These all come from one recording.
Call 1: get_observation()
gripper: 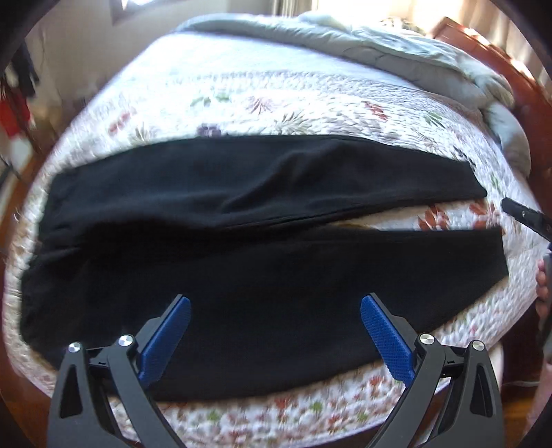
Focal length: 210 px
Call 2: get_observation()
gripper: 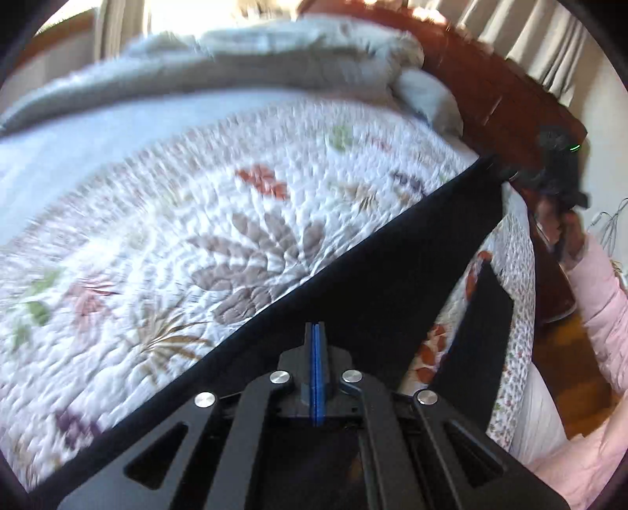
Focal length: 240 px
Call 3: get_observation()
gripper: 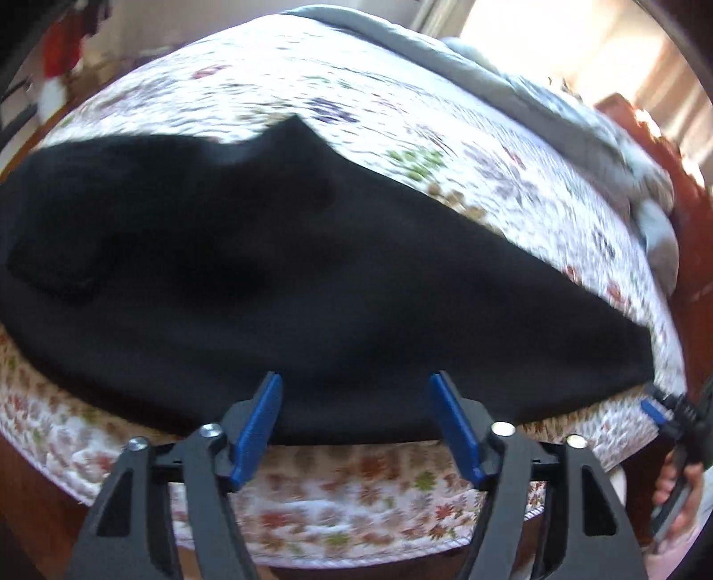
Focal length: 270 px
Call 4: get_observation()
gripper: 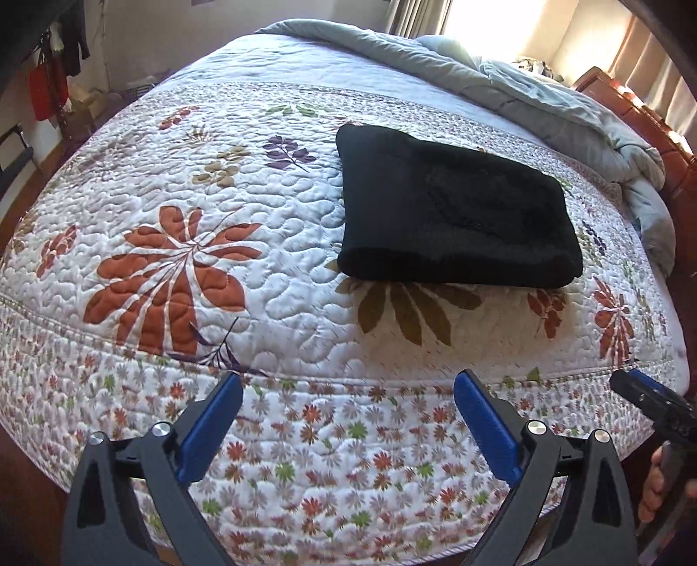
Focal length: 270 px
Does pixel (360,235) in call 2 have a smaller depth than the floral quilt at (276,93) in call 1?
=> Yes
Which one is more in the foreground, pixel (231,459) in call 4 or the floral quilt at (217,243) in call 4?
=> Pixel (231,459) in call 4
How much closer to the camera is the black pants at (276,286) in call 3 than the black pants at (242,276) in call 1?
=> 59 mm
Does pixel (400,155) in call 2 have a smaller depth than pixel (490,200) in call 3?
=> No
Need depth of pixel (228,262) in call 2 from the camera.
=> About 248 mm
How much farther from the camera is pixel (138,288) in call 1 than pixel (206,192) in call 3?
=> 49 mm
